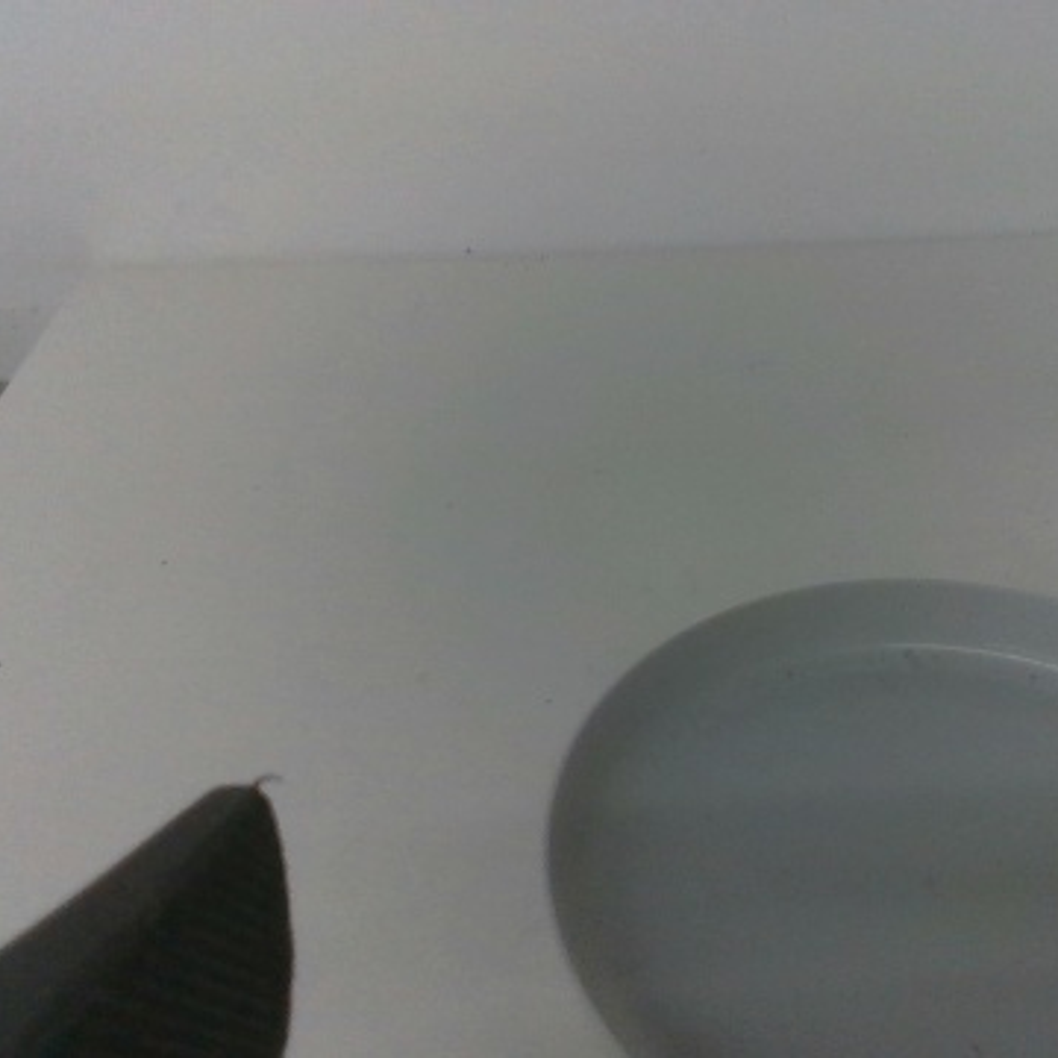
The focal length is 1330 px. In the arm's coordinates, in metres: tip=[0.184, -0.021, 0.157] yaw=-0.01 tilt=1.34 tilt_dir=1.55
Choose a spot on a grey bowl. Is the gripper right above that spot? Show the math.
Grey bowl: pixel (974, 797)
Spot straight below the gripper: below the picture
Error right in the picture: about 0.076 m
Error up in the picture: about 0.145 m
Picture right, in the arm's axes = (cos(yaw), sin(yaw)) = (cos(-0.01), sin(-0.01)) = (1.000, -0.010)
Picture up, in the arm's axes = (-sin(yaw), cos(yaw)) = (0.010, 1.000)
Move = error right * picture right + error up * picture up = 0.076 * (1.000, -0.010) + 0.145 * (0.010, 1.000) = (0.077, 0.144) m
New position = tip + move = (0.184, -0.021) + (0.077, 0.144) = (0.261, 0.123) m
Distance to move = sqrt(0.077^2 + 0.144^2) = 0.163 m
Lined up (within 0.02 m)? 0.163 >= 0.02, so no
